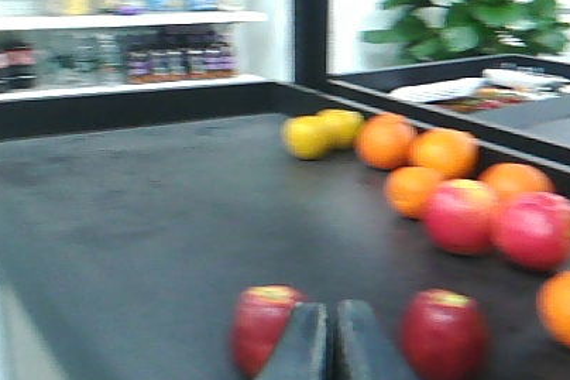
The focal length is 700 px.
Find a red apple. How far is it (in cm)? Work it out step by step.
Pixel: (445, 339)
Opposite edges: (399, 341), (488, 341)
Size in the image = 488 − 399 = 89 px
Actual size ≈ 8.0 cm
Depth = focal length × actual size ÷ size in the image = 700 × 8.0 ÷ 89 = 62.9 cm
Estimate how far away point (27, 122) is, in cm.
129.1
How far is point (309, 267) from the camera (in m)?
0.83
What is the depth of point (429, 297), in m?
0.61
